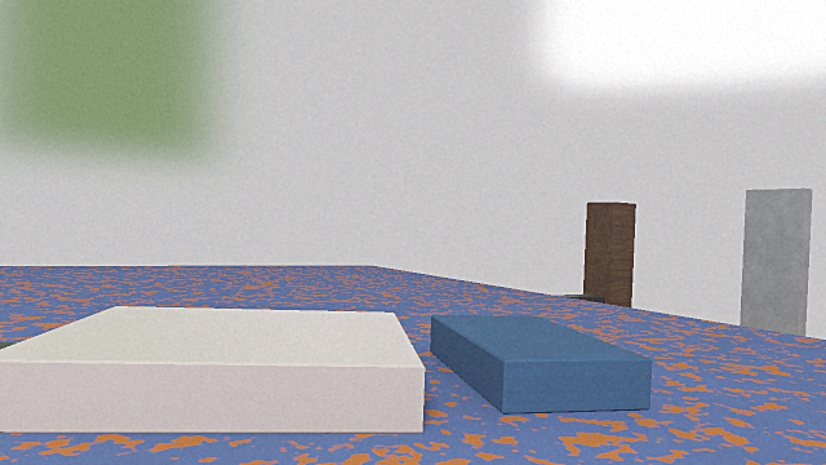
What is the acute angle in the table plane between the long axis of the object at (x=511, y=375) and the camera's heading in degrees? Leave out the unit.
12
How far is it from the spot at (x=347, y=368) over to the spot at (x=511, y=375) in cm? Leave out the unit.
6
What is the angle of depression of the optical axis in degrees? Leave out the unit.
1
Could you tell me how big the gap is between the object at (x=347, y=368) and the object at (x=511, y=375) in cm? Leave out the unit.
2
